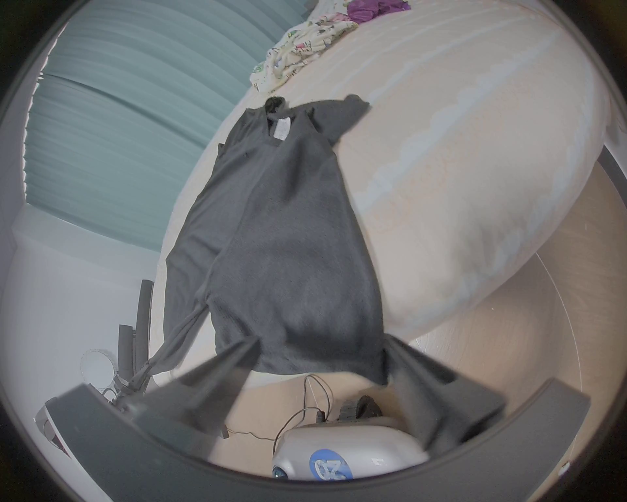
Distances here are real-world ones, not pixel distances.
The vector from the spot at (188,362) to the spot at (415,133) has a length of 389 millimetres.
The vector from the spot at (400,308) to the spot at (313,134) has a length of 137 millimetres.
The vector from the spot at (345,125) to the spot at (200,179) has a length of 642 millimetres.
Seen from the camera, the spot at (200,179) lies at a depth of 536 millimetres.
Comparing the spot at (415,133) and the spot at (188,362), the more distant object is the spot at (188,362).
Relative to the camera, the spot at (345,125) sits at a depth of 113 millimetres.
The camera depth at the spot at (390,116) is 94 millimetres.
